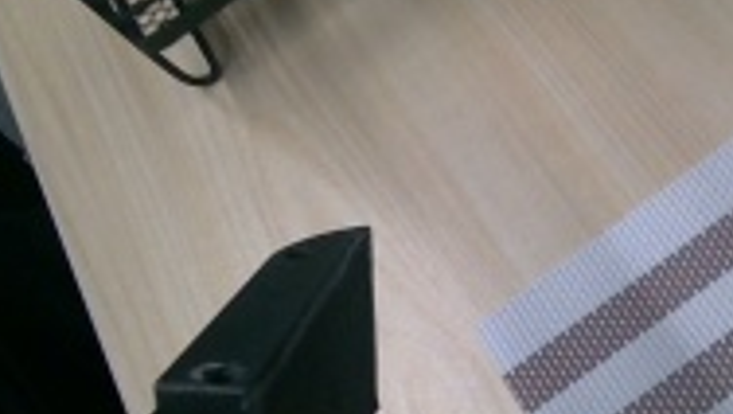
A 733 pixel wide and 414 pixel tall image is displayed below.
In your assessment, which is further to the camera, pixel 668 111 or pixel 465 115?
pixel 465 115

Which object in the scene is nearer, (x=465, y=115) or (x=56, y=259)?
(x=465, y=115)

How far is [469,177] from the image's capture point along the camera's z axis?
21.8 cm

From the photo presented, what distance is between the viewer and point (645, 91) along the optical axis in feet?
0.675

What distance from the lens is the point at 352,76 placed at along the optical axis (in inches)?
9.73

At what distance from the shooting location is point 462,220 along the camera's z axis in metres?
0.214

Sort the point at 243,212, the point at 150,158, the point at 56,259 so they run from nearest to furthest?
the point at 243,212
the point at 150,158
the point at 56,259

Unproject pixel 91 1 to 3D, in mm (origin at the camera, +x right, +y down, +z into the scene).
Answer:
(-66, -51, 230)

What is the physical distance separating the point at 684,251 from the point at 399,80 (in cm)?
9.4

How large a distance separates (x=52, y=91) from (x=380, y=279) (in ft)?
0.453

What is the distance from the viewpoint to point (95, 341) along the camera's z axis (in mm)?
328

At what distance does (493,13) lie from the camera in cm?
23.5

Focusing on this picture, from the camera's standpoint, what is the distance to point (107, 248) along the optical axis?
260mm

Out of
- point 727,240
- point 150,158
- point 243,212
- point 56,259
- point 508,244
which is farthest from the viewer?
point 56,259

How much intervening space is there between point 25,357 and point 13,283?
0.048 m

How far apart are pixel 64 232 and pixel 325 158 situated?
0.083 meters

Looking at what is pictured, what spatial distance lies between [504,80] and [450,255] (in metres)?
0.050

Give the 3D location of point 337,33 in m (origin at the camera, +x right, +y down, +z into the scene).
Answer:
(-0.007, -0.051, 0.255)

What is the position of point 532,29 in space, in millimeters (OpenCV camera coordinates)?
(45, -48, 227)

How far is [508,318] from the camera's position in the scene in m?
0.199

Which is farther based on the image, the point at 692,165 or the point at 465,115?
the point at 465,115

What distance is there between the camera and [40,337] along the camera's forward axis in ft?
1.095

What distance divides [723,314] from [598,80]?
0.070 metres
